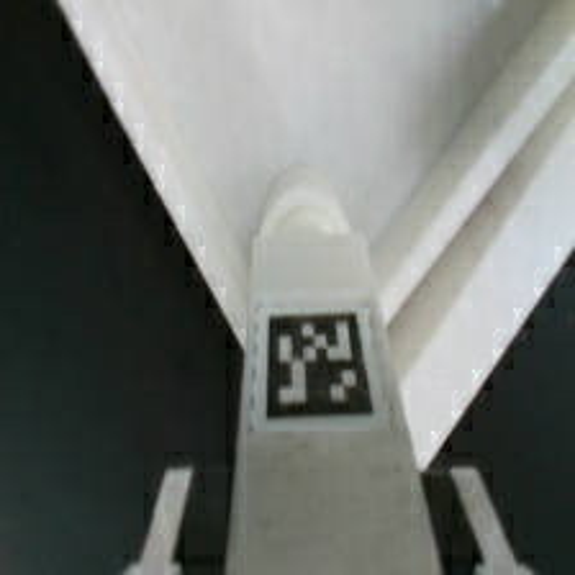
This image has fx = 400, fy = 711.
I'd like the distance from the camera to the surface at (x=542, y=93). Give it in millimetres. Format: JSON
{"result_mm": 130}
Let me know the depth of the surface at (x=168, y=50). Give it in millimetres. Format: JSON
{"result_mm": 147}
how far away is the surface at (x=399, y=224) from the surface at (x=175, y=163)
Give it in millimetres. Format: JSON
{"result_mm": 84}
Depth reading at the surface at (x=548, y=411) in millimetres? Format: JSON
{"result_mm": 178}
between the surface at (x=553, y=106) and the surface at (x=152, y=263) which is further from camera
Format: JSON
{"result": "surface at (x=152, y=263)"}
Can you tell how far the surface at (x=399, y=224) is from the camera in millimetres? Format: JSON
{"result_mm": 157}
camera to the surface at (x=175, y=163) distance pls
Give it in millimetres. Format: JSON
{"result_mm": 130}
